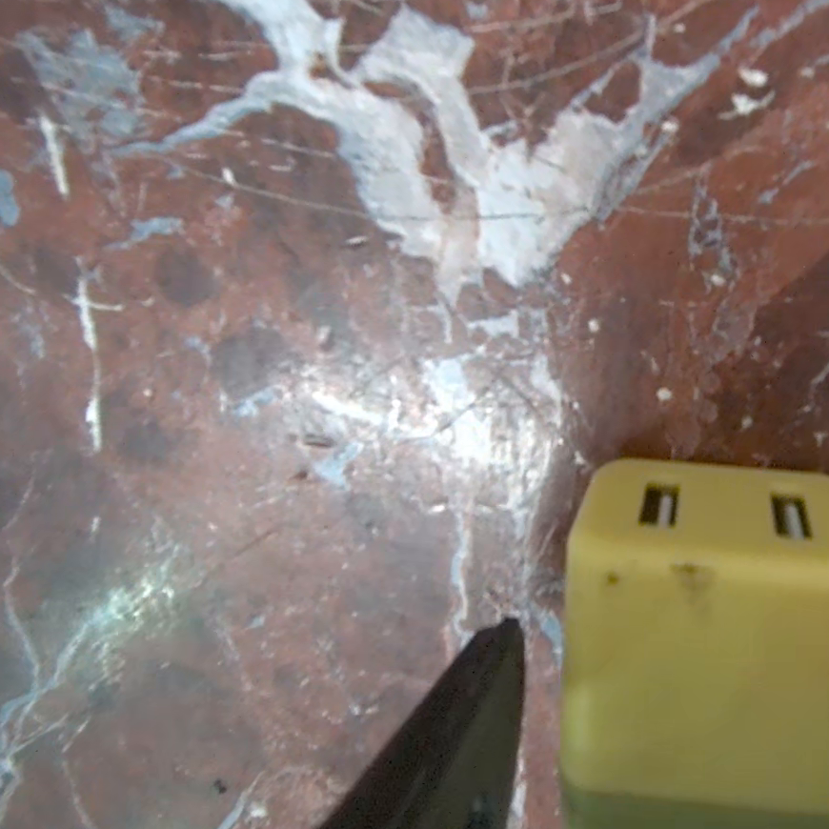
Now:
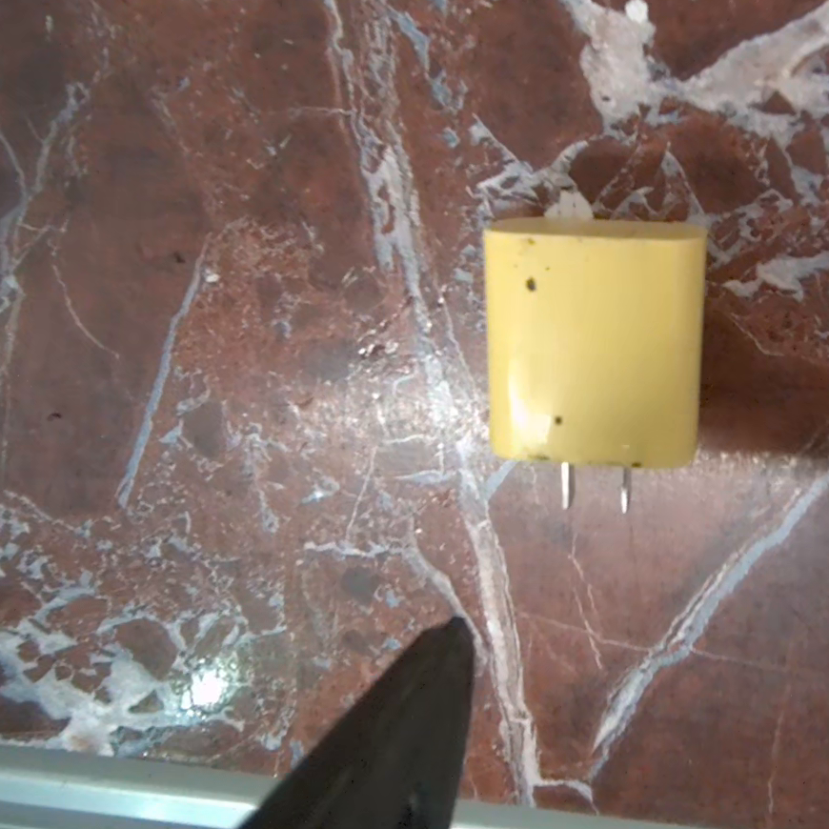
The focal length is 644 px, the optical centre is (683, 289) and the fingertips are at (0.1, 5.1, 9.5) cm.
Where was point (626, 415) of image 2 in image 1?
out of view
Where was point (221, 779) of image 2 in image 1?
out of view
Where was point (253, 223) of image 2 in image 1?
[319, 770]
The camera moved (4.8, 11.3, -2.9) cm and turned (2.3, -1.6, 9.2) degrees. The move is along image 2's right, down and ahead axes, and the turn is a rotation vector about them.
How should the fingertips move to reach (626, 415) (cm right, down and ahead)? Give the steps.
In image 1: out of view, so can't triangulate
Depth by eye: about 12.3 cm
Right of the camera = (x - centre x) * depth / focal length = (626 - 683) * 12.3 / 644 = -1.1 cm
Down from the camera = (y - centre y) * depth / focal length = (415 - 289) * 12.3 / 644 = 2.4 cm
From the fingertips = (right, down, depth) - fingertips = (-1.1, 2.4, 12.3) - (0.1, 5.1, 9.5) = (-1.2, -2.7, 2.8) cm
Would closing now pinch that exact spot? no
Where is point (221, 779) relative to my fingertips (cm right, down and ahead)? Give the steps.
In image 1: out of view, so can't triangulate
Depth by eye: about 17.8 cm
Right of the camera: about -12.8 cm
Down from the camera: about 12.7 cm
From the fingertips = (right, down, depth) - fingertips = (-12.8, 12.7, 17.8) - (0.1, 5.1, 9.5) = (-12.9, 7.6, 8.3) cm
Would closing now pinch that exact spot? no
